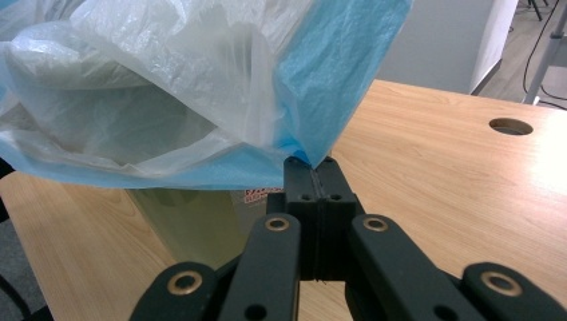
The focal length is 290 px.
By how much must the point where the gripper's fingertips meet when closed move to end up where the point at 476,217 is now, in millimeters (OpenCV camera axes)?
(179, 49, 167)

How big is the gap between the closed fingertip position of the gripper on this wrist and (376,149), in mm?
302

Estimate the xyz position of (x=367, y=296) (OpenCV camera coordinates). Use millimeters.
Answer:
(19, 31, 65)

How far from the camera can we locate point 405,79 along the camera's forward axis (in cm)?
182.5

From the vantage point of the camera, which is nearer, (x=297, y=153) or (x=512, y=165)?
(x=297, y=153)

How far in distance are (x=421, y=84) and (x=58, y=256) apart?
1.922 meters

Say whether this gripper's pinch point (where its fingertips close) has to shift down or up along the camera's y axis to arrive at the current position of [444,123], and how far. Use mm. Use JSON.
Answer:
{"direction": "up", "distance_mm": 60}

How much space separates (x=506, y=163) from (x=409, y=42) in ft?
5.278

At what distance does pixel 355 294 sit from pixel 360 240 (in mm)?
17

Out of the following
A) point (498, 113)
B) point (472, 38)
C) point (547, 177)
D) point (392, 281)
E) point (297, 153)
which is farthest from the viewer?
point (472, 38)

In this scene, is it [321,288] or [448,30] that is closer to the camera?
[321,288]

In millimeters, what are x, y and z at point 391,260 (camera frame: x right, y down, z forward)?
(22, 20, 58)

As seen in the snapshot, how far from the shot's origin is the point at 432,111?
457 mm

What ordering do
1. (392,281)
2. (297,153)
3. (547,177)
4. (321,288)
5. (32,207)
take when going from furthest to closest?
(32,207) > (547,177) > (321,288) > (297,153) > (392,281)

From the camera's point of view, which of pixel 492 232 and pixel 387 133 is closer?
pixel 492 232

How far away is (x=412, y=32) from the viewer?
1.669m

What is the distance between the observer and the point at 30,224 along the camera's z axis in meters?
0.342

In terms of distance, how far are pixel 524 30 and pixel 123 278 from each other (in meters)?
3.681

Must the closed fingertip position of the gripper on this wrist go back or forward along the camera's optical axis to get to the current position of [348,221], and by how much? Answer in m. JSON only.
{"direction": "back", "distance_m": 0.033}

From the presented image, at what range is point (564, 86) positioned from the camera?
1.755 metres

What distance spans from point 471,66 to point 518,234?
1.653 metres

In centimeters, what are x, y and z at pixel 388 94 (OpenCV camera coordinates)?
(19.1, -11.9, 52.6)

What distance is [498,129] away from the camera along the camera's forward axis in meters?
0.401

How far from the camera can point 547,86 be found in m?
1.774

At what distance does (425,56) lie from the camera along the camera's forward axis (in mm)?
1686

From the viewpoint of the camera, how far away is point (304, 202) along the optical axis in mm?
79

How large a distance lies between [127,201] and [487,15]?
1.780m
